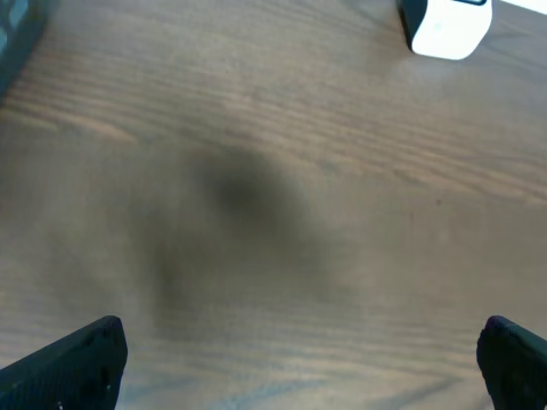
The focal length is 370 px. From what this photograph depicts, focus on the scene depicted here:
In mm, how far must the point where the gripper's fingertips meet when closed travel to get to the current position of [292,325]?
204

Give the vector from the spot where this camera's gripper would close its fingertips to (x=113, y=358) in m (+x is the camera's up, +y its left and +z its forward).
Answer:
(-0.004, 0.046, -0.001)

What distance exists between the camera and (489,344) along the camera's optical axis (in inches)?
3.40

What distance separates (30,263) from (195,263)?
4.42 inches

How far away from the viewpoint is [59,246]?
0.280 metres

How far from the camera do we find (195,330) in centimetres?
27.5

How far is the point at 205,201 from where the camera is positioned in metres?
0.316

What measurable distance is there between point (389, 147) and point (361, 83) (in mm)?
83

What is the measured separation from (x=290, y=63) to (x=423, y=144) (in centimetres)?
16.8

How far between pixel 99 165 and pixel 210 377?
7.35 inches

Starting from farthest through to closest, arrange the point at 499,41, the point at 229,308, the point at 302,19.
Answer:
the point at 499,41 → the point at 302,19 → the point at 229,308

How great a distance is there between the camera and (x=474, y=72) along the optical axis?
0.457 m

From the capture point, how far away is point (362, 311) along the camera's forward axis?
305 mm

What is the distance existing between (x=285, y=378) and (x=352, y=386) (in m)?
0.054

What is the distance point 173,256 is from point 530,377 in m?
0.257

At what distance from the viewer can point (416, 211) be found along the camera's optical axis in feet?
1.164

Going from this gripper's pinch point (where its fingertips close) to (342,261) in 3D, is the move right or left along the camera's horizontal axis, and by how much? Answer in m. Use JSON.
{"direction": "right", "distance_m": 0.054}

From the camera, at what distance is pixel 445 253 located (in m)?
0.343

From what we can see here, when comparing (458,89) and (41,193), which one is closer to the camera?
(41,193)

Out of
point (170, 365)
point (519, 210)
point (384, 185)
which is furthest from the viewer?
point (519, 210)

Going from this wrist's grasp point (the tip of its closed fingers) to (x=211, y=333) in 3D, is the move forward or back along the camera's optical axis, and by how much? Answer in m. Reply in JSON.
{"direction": "forward", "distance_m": 0.181}

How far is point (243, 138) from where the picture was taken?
13.68 inches

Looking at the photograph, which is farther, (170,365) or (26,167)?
(26,167)

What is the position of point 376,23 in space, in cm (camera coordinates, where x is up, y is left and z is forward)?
(22.7, -12.9, 45.3)

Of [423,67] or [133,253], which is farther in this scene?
[423,67]

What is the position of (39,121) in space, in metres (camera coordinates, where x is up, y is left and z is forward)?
(0.068, 0.190, 0.315)

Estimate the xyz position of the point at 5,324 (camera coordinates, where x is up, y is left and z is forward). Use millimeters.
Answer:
(-78, 175, 255)
